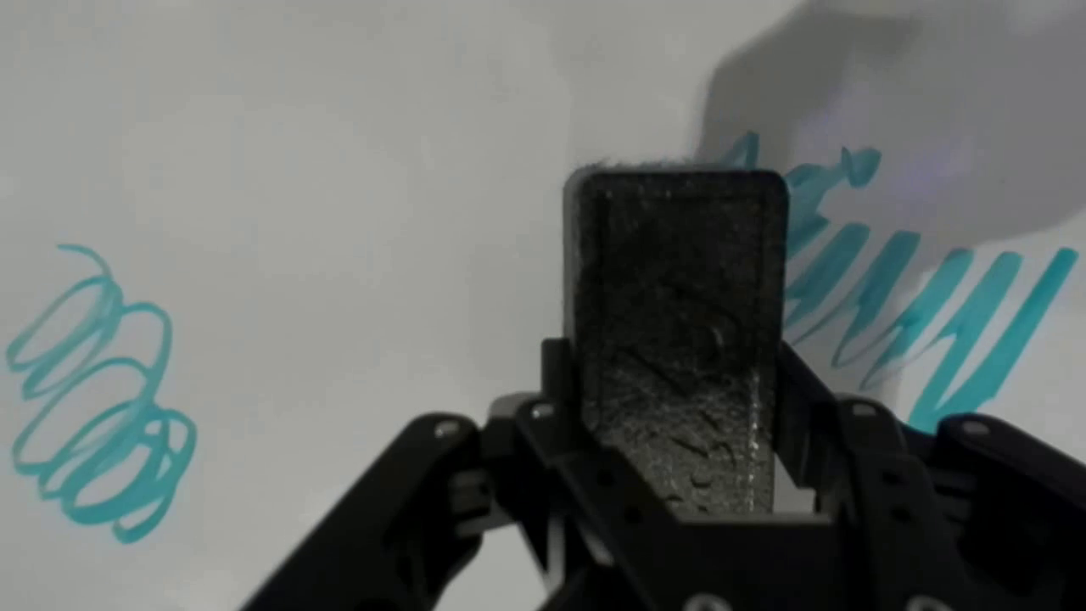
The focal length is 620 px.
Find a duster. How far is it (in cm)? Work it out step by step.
Pixel: (675, 305)
Endpoints: (567, 335), (778, 345)
Size in pixels = sqrt((778 - 567)^2 + (345 - 335)^2) = 211 px
Actual size: about 4.8 cm
Depth = focal length * actual size / size in pixels = 620 * 4.8 / 211 = 14.1 cm
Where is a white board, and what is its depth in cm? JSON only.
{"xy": [383, 211], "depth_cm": 19.8}
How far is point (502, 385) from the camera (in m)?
0.204
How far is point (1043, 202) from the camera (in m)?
0.191
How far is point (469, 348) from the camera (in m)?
0.203
